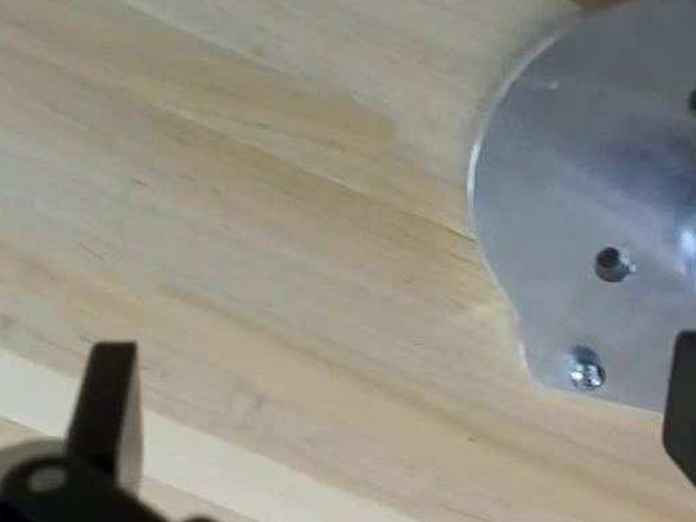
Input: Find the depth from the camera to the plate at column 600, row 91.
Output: Approximately 15.5 inches
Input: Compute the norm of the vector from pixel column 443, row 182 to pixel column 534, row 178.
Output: Approximately 1.5 inches
